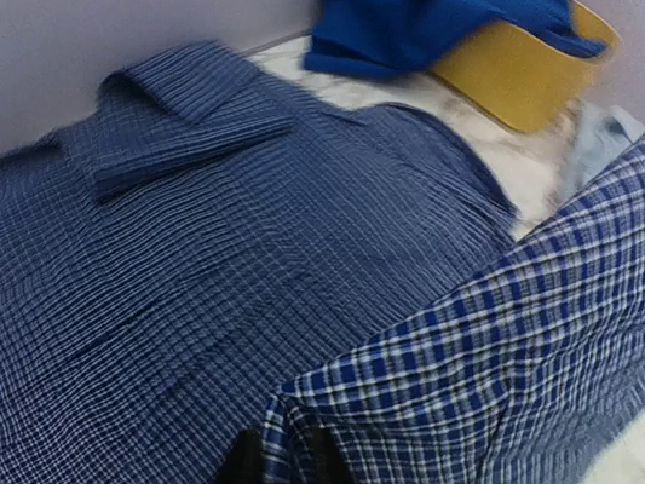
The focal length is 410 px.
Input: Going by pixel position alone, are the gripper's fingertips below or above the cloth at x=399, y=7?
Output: In the picture, the gripper's fingertips are below the cloth at x=399, y=7.
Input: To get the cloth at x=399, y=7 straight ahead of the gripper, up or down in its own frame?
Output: It's up in the gripper's frame.
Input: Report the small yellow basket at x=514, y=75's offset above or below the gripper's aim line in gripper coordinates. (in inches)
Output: Move 3.5 inches up.
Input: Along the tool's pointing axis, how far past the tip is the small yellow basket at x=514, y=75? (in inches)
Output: Around 12.3 inches to go.
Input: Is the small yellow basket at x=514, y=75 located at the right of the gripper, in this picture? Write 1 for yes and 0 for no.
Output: 1
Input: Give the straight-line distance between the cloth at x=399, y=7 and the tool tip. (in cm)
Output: I'd put it at 37.7 centimetres.
